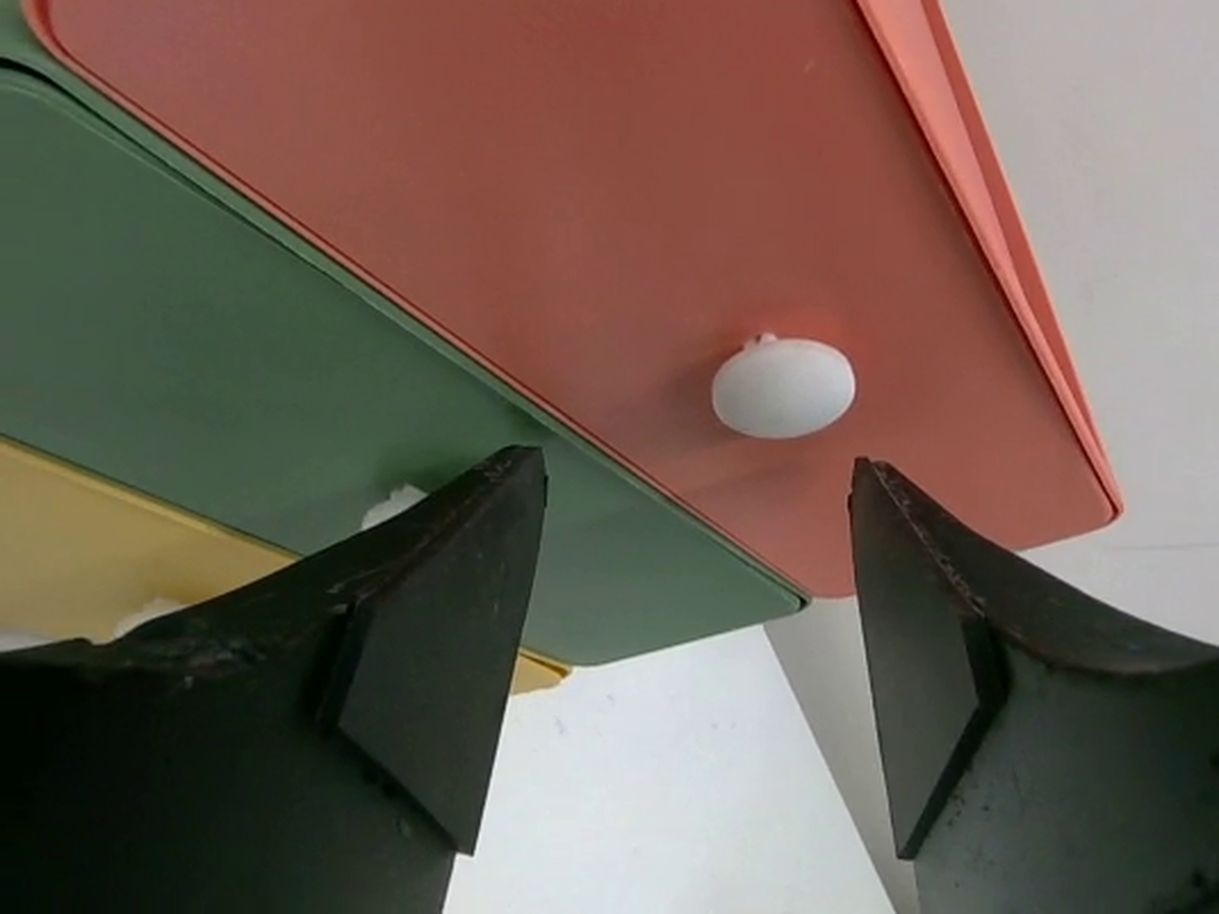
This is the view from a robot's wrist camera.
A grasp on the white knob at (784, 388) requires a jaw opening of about 2 cm.
